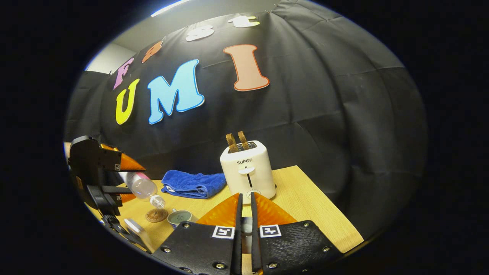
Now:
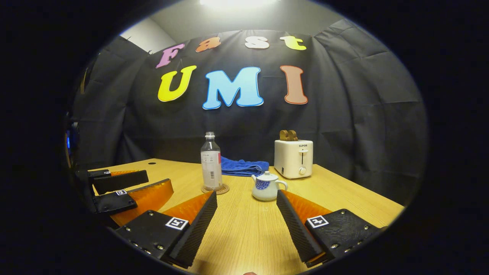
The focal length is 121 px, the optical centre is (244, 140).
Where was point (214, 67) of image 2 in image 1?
[155, 74]
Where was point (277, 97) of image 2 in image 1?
[225, 88]
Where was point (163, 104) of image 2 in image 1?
[121, 127]
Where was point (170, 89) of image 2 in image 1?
[122, 110]
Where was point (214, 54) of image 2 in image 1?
[156, 59]
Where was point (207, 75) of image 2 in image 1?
[148, 86]
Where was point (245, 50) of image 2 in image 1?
[186, 45]
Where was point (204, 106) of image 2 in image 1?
[150, 121]
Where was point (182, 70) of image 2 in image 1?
[129, 86]
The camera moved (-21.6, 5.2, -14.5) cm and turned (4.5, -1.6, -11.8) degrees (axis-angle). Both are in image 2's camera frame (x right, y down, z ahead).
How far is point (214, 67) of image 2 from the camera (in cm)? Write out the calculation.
Match in image 1: (155, 74)
Lens distortion: too large to triangulate
Depth by eye ≈ 66.5 cm
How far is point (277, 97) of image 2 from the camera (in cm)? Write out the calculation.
Match in image 1: (225, 88)
Lens distortion: too large to triangulate
Depth by eye ≈ 64.5 cm
